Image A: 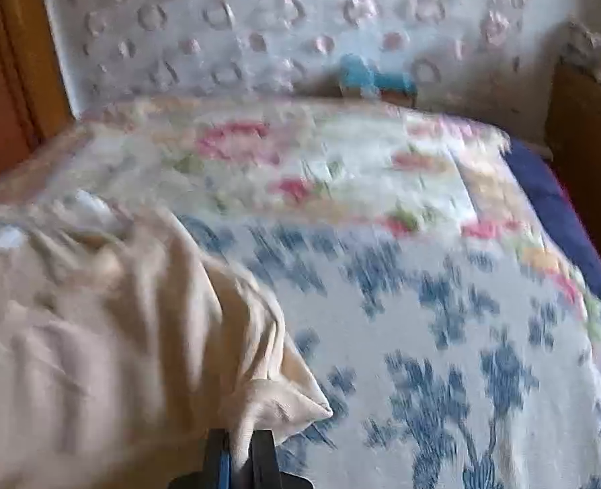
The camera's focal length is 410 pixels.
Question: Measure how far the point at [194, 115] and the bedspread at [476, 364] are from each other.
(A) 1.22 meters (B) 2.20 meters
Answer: A

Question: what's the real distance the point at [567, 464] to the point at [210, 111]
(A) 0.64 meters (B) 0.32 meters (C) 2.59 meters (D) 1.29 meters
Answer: D

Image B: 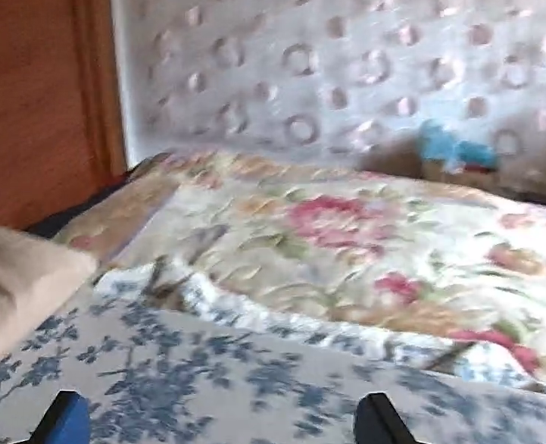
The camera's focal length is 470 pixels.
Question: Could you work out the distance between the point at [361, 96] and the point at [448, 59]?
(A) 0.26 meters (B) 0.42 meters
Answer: B

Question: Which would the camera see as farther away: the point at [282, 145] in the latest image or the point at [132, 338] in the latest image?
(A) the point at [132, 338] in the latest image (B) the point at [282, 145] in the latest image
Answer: B

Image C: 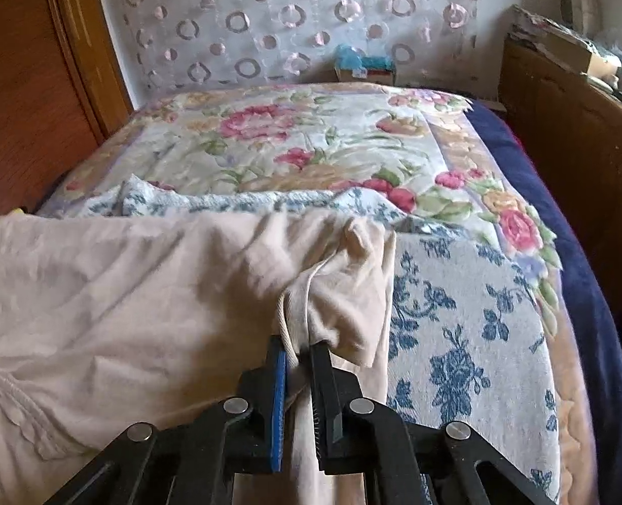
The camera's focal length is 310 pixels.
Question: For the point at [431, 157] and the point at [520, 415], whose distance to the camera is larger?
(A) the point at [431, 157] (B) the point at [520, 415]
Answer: A

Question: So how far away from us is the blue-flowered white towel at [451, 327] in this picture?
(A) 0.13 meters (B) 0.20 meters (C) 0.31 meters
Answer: B

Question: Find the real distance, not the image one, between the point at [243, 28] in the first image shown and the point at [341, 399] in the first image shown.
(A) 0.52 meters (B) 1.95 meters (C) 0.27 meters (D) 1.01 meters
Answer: B

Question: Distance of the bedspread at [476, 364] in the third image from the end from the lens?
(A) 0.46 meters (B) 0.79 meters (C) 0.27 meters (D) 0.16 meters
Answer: D

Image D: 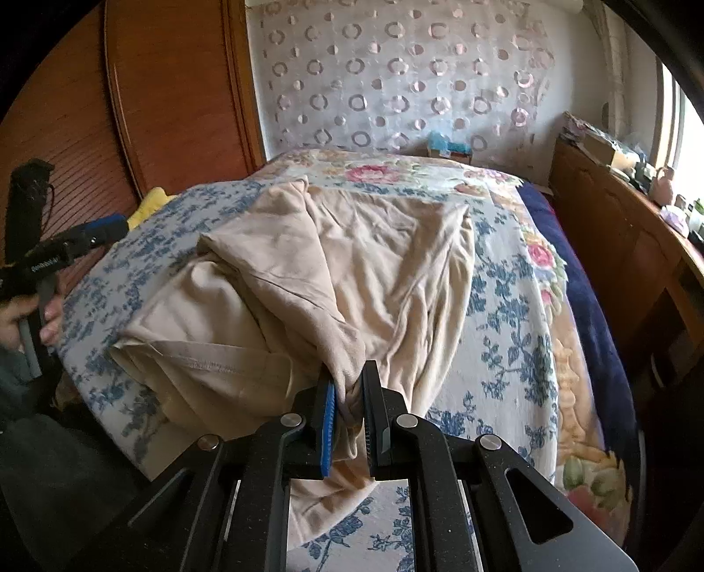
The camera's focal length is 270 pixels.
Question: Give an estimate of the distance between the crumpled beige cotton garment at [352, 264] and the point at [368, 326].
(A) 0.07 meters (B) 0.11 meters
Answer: A

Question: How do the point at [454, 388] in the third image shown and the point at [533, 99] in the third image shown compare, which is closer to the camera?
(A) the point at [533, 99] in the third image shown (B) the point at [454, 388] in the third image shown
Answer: B

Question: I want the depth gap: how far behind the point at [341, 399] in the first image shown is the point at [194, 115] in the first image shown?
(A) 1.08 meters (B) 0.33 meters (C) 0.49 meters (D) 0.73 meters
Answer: A

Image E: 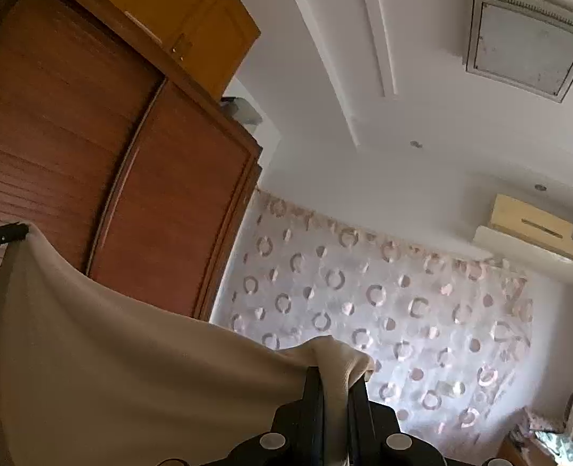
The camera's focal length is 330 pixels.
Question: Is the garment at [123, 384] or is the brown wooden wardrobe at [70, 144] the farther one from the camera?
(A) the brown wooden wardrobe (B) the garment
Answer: A

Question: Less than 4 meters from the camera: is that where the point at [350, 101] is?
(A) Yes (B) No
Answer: A

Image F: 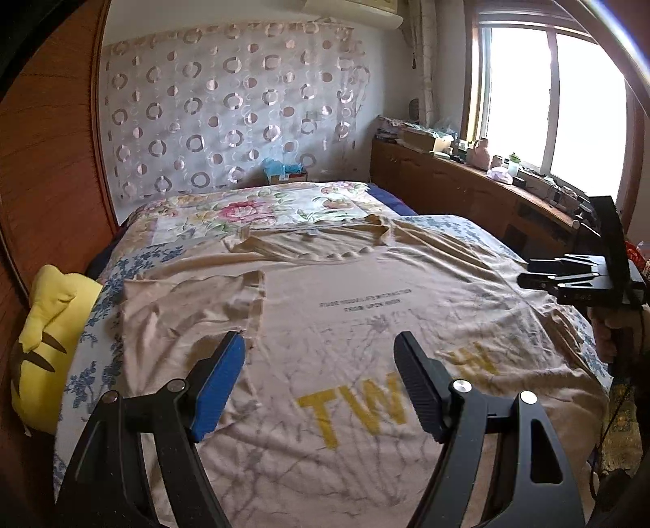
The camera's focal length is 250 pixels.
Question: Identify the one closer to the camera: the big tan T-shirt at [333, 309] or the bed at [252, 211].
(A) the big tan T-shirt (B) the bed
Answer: A

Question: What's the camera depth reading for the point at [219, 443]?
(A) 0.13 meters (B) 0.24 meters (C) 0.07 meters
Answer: A

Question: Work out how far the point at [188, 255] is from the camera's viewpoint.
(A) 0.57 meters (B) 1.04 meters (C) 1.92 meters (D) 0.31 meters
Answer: D

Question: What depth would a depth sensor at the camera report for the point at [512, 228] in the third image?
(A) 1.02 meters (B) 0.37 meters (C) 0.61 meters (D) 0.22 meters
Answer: C

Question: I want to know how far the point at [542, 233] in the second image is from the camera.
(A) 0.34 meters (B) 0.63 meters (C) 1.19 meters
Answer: C

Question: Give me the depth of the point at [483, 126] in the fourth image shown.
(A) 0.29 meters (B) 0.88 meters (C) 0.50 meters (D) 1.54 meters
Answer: D

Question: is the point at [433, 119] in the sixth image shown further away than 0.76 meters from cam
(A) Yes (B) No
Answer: A

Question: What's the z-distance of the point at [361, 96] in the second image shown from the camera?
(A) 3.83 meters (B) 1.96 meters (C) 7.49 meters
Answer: B

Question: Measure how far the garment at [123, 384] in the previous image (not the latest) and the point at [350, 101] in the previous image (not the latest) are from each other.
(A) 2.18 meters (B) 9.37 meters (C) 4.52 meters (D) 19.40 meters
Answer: A

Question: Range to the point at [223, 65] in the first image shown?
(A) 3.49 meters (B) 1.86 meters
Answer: B

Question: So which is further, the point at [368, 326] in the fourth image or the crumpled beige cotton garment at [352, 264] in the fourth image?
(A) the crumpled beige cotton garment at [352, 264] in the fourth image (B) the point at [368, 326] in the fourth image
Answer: A

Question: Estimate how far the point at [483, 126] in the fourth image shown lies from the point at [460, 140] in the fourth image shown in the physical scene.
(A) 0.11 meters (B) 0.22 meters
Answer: B

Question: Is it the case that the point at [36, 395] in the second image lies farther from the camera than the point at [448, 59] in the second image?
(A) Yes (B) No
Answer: B

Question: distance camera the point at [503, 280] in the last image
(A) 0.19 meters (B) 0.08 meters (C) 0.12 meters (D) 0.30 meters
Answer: D

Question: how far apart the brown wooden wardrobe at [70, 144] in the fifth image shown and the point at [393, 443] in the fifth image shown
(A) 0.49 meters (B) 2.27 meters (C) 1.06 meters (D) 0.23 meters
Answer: C

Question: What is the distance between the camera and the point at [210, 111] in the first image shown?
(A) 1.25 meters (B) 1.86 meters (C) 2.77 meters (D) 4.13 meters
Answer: A

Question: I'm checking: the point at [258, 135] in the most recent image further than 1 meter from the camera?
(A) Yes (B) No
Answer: A

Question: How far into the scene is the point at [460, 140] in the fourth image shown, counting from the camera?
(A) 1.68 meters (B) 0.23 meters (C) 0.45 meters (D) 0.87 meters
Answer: A

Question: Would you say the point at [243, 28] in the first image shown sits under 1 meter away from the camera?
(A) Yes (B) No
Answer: B

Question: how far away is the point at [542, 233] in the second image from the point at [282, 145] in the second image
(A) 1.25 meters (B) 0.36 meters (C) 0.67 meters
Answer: A

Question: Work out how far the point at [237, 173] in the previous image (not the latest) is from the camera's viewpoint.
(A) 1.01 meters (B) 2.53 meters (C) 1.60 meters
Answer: C

